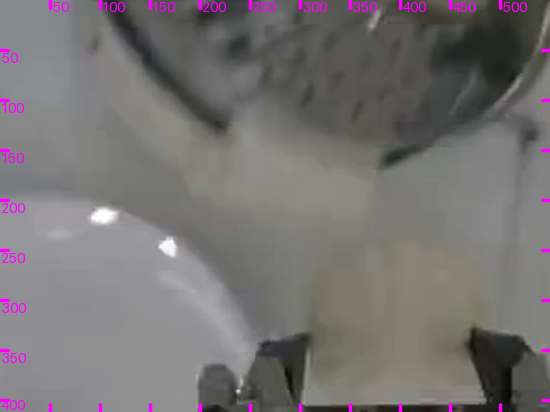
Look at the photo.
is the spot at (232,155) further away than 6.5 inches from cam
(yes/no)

yes

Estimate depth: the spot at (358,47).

15.6 inches

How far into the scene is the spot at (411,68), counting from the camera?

16.1 inches

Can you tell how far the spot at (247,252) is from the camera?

19.7 inches

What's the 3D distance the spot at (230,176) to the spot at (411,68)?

6.0 inches

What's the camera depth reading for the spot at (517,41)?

14.7 inches

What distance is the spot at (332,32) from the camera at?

15.3 inches

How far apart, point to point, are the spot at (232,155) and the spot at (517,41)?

7.7 inches

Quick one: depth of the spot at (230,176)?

14.0 inches

